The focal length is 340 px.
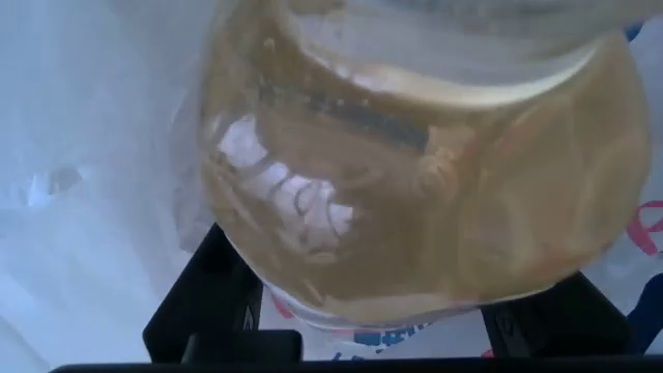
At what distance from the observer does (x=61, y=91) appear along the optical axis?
0.132 meters

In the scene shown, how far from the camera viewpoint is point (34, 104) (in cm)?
12.9

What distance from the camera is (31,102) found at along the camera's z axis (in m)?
0.128

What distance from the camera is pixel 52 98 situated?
13.1 centimetres
